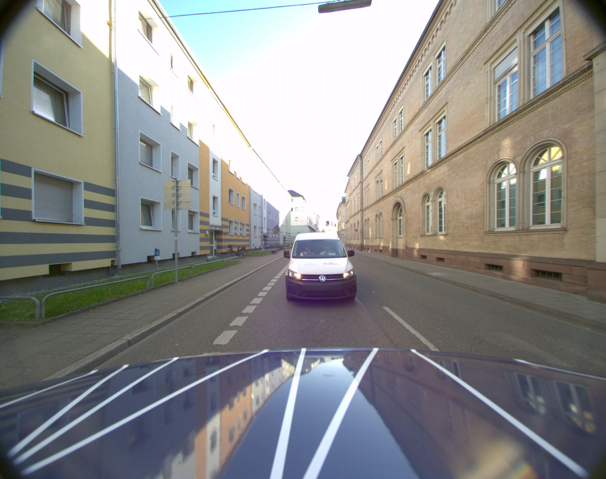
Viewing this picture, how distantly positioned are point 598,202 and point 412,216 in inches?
415

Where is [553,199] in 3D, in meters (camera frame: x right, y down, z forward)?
(7.82, -1.34, 6.68)

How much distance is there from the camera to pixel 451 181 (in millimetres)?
10997

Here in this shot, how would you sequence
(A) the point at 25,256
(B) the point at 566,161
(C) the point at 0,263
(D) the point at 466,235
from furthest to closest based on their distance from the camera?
(D) the point at 466,235 → (B) the point at 566,161 → (A) the point at 25,256 → (C) the point at 0,263

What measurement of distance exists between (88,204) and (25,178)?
164cm

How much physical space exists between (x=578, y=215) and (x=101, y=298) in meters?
12.6

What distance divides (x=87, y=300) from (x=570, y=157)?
514 inches

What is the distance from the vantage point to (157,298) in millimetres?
5946

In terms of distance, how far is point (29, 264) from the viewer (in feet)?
17.6

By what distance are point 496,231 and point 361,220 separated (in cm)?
2281

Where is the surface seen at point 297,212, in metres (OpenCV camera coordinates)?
(-2.02, -9.01, 66.36)

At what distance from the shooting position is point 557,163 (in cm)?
637

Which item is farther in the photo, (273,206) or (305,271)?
(273,206)

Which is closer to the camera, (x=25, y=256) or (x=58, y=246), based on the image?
(x=25, y=256)

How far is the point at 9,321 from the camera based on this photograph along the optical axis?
3.98 metres

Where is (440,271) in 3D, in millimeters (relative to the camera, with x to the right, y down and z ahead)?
(6802, 1496, 10602)

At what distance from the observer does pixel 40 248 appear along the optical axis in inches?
220

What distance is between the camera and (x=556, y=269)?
20.1 feet

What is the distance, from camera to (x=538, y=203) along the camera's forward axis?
23.5 feet

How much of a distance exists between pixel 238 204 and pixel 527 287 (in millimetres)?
20152

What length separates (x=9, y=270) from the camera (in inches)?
197

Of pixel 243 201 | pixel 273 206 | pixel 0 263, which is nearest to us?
pixel 0 263

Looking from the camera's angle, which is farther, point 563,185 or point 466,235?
point 466,235
